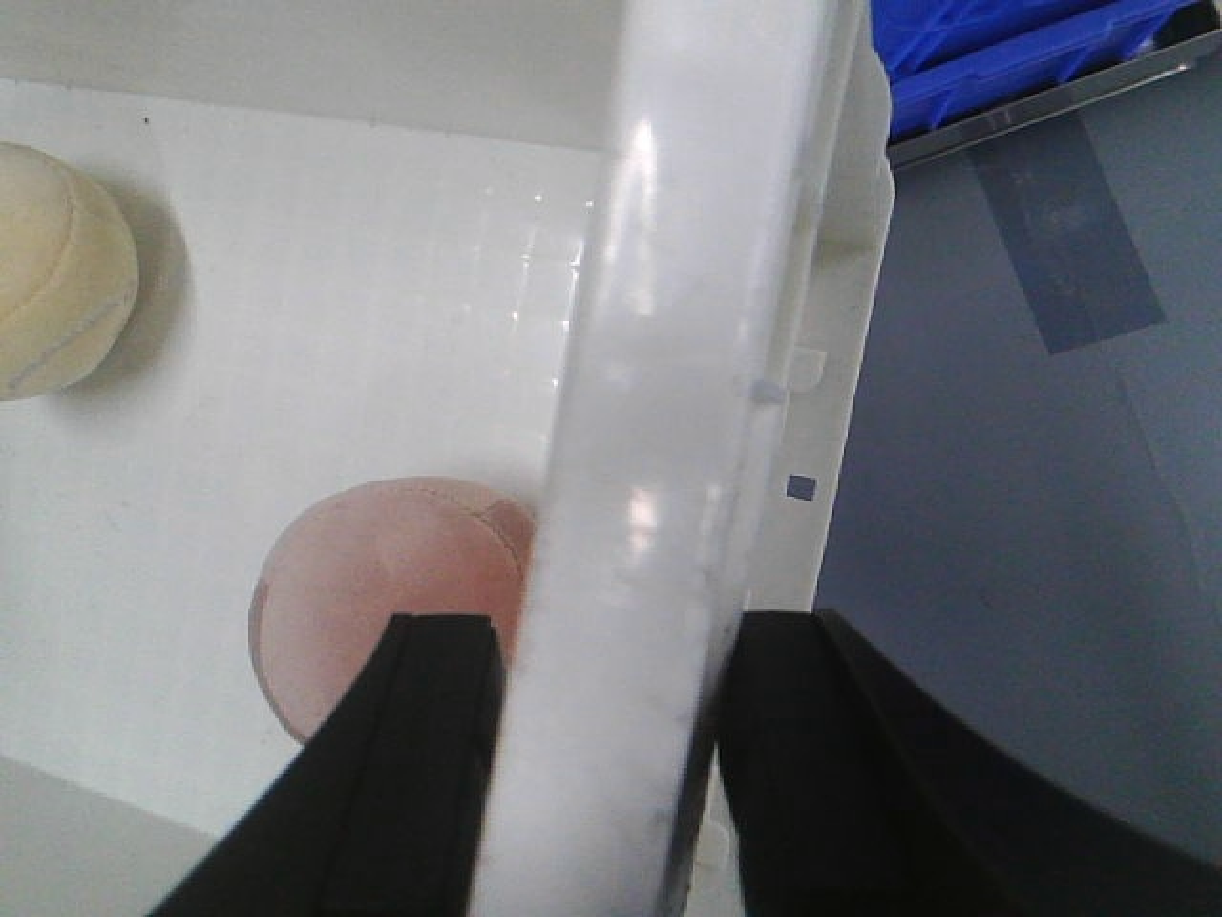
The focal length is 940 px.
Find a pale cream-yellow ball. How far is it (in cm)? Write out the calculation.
Pixel: (69, 276)
Edge pixels: (68, 167), (68, 384)
Size in pixels = 384 - 167 = 217 px
True size: about 7.4 cm
Depth = focal length * true size / size in pixels = 940 * 7.4 / 217 = 32.1 cm
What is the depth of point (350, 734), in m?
0.084
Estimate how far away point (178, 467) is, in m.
0.385
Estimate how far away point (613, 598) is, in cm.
7.8
